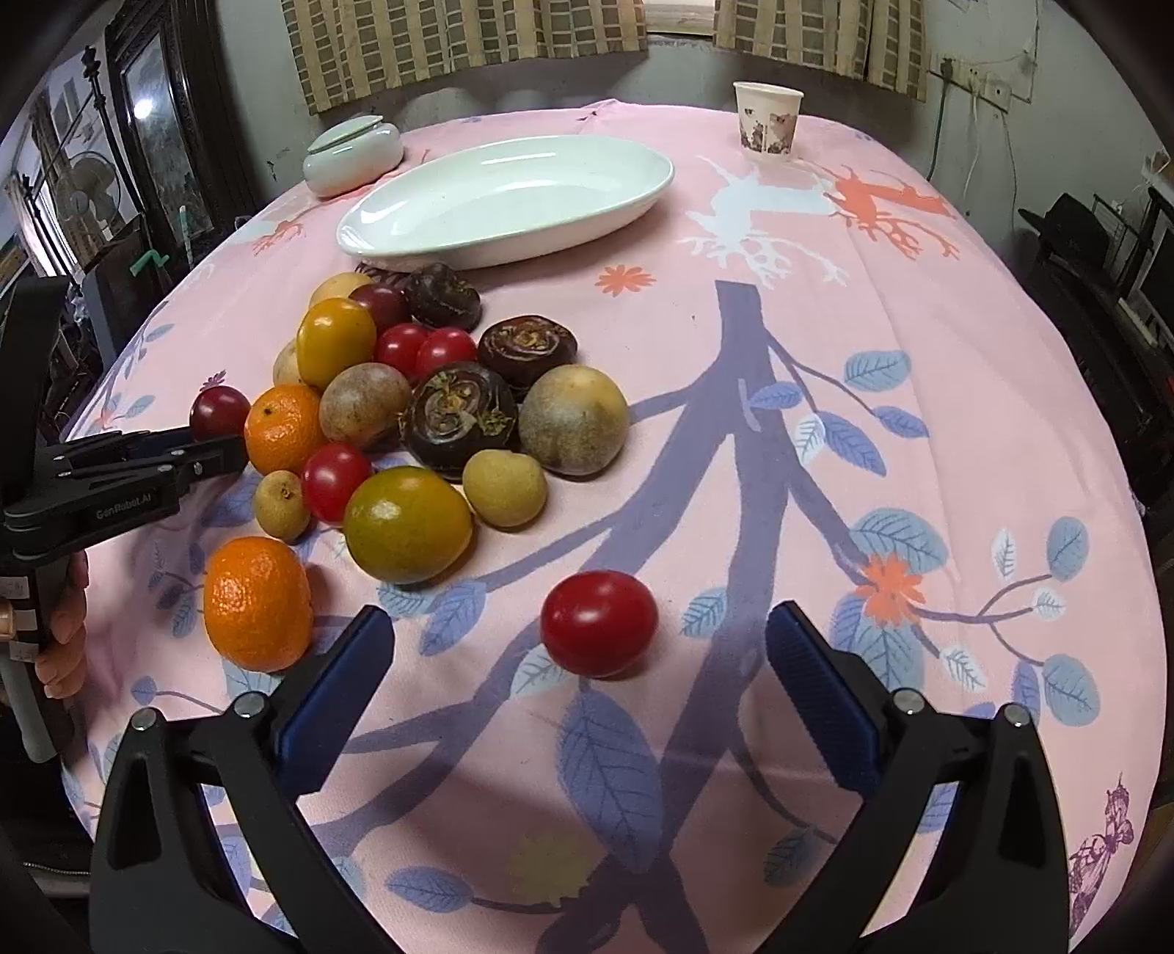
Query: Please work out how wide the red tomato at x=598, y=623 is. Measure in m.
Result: 0.032 m
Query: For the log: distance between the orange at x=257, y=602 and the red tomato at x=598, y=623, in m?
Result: 0.104 m
